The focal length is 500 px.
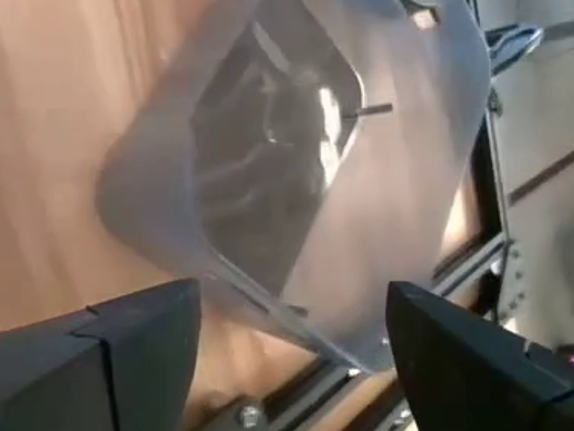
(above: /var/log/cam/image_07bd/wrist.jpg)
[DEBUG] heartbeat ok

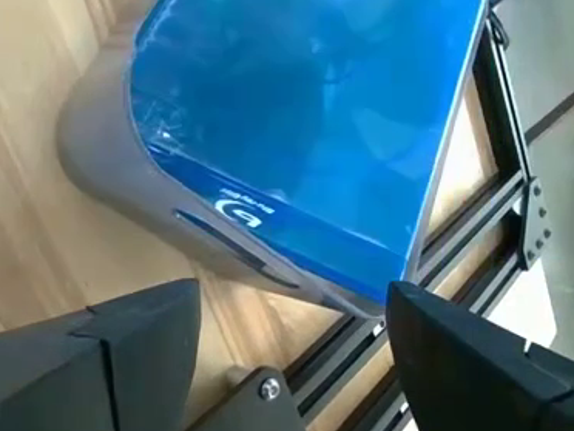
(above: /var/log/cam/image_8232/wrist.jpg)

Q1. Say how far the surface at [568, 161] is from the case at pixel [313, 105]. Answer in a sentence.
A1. distance from the surface at [568, 161] to the case at pixel [313, 105] is roughly 311.9 cm

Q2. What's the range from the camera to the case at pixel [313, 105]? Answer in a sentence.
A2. In camera coordinates, the case at pixel [313, 105] has a depth of 20.1 cm.

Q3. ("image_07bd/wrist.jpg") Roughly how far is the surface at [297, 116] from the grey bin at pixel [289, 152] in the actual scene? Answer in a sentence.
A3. The segment joining the surface at [297, 116] and the grey bin at pixel [289, 152] has a length of 2.2 cm.

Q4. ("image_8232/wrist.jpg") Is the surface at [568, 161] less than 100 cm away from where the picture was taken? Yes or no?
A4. No

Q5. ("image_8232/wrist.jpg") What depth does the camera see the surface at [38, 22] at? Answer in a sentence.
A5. The depth of the surface at [38, 22] is 18.7 cm.

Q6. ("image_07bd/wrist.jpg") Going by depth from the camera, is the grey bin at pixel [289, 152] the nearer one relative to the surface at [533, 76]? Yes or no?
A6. Yes

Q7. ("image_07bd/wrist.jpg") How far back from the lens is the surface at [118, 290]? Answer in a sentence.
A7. The picture puts the surface at [118, 290] at a depth of 21.2 cm.

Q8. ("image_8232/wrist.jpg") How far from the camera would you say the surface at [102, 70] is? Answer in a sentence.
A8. The surface at [102, 70] has a depth from the camera of 18.8 cm.

